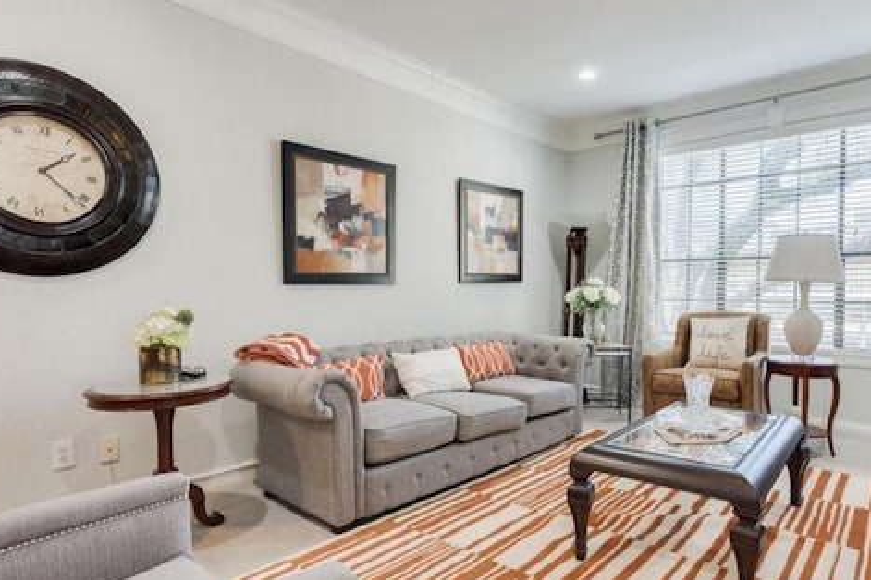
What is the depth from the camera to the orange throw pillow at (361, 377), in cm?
293.4
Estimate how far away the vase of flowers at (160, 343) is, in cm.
221.3
